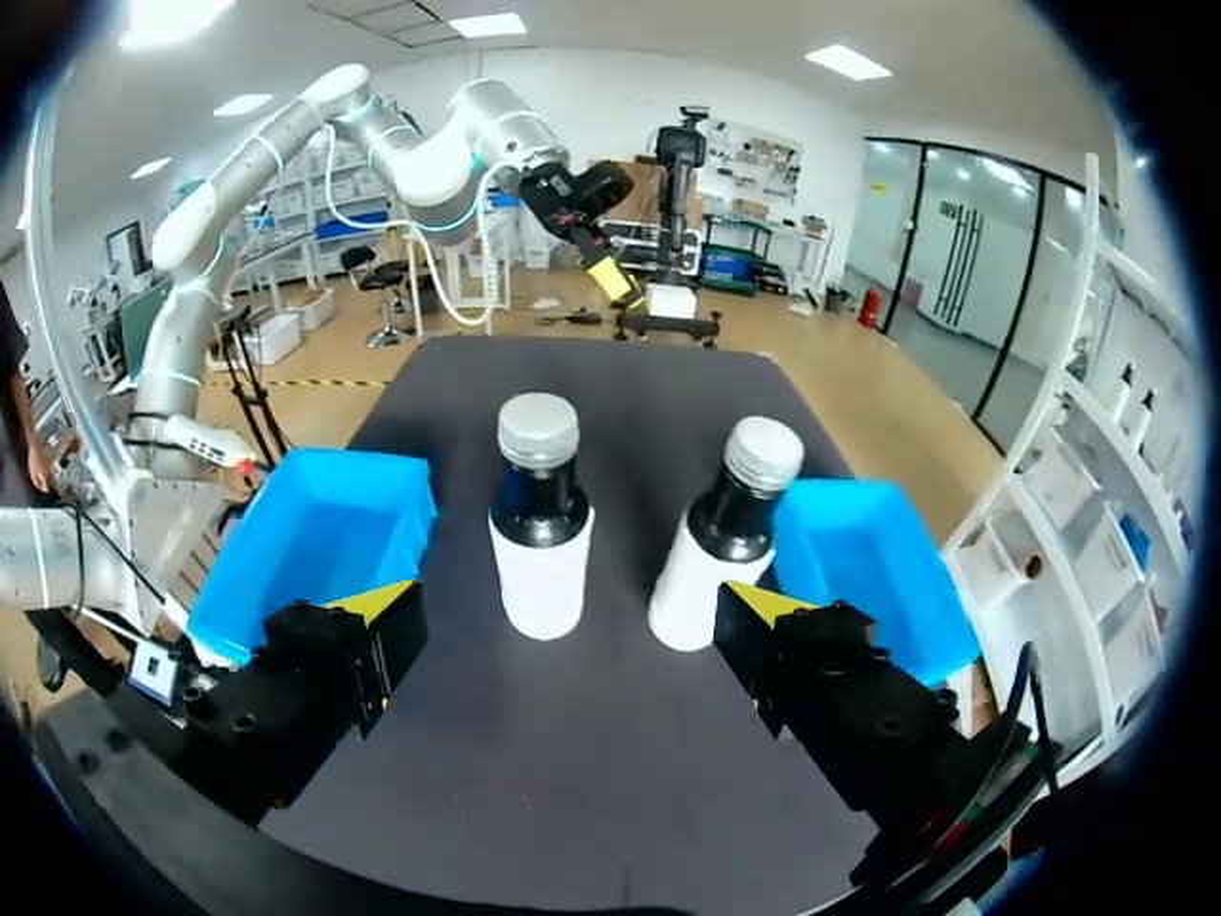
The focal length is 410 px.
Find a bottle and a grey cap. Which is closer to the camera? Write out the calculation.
Bottle: at (727, 529), depth ≈ 21.6 cm
Grey cap: at (537, 428), depth ≈ 18.6 cm
Comparison: 18.6 < 21.6
Answer: grey cap
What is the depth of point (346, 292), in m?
3.119
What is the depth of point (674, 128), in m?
1.813
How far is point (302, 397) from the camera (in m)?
1.805
